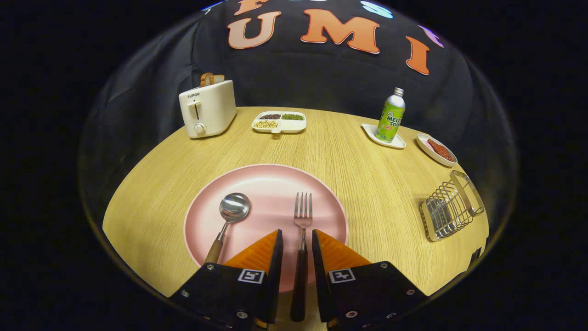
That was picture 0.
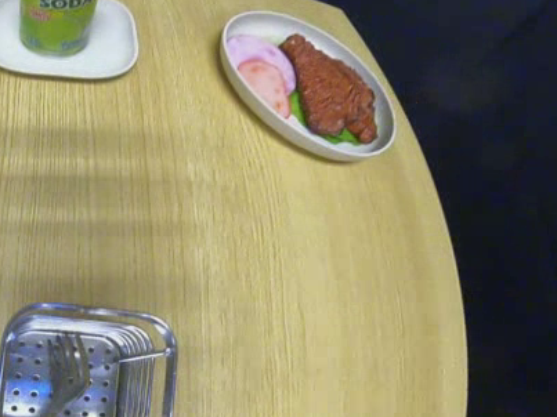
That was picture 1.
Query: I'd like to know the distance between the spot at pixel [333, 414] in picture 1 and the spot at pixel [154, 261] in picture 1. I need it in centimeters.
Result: 19 centimeters
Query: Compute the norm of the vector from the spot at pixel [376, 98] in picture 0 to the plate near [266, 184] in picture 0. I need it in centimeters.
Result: 68 centimeters
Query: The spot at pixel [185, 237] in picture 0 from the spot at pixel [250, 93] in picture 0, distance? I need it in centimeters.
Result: 77 centimeters
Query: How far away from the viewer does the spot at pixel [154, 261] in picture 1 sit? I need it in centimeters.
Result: 29 centimeters
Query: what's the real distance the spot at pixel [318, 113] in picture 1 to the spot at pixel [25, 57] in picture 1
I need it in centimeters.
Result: 26 centimeters
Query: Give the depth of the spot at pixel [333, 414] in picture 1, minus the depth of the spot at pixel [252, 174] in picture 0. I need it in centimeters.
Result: 7 centimeters
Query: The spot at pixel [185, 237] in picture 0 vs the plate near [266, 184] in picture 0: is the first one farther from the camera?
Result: No
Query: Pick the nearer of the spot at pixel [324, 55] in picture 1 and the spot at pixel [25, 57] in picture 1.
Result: The spot at pixel [25, 57] in picture 1
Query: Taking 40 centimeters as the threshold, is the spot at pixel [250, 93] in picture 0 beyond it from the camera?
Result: Yes
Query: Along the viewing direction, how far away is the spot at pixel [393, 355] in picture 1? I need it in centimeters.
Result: 36 centimeters
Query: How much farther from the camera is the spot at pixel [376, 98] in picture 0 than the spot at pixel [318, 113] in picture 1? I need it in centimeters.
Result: 15 centimeters
